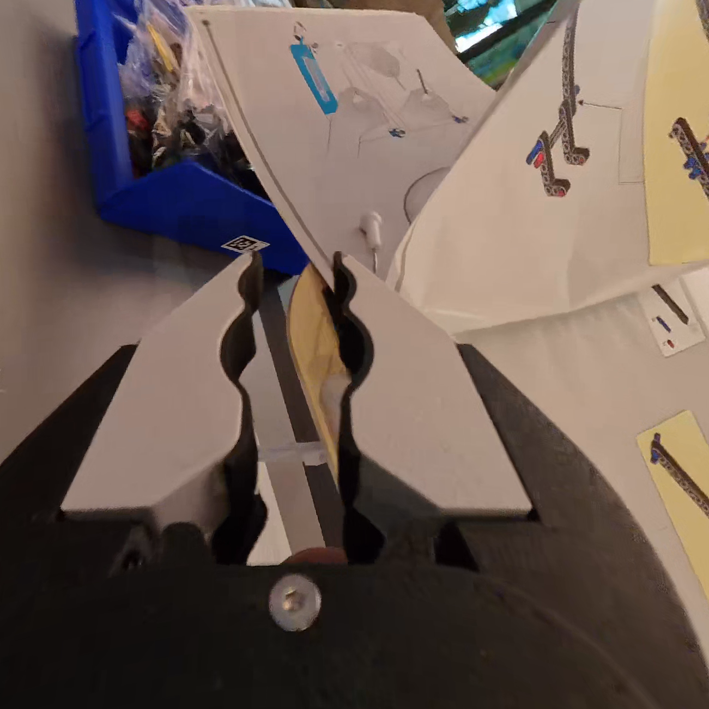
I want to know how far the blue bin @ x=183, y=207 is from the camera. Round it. 12 in
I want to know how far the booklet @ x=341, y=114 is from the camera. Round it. 10 in
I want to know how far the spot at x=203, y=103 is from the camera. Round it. 12 in
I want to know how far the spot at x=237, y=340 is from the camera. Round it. 4 in
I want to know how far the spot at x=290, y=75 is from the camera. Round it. 10 in
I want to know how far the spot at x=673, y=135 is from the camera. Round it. 8 in
